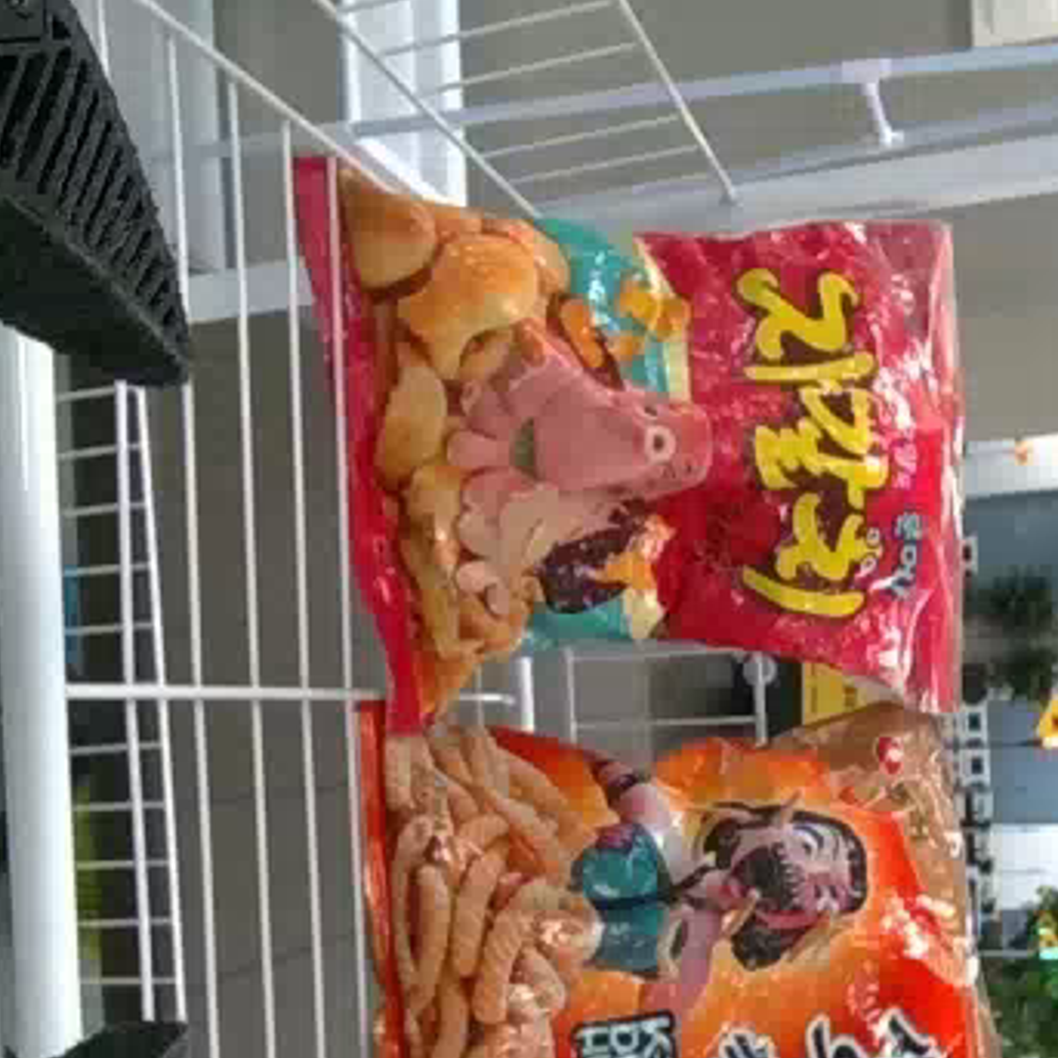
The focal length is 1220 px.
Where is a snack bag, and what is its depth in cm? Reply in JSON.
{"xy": [686, 436], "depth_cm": 36.6}
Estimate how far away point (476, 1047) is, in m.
0.35
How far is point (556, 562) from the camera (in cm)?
38.0
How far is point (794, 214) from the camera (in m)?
0.45
